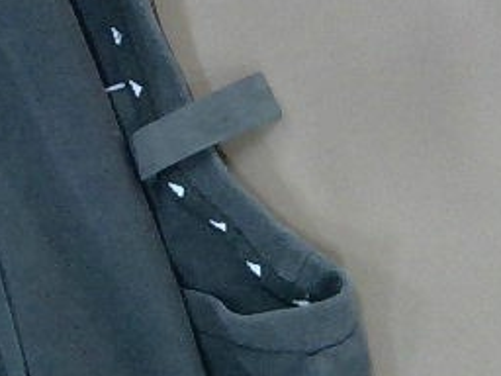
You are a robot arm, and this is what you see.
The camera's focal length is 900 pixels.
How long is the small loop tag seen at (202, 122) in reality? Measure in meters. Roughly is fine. About 0.05m.
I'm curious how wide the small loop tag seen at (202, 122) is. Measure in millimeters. About 16mm.
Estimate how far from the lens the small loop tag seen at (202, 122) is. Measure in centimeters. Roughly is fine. About 30cm.
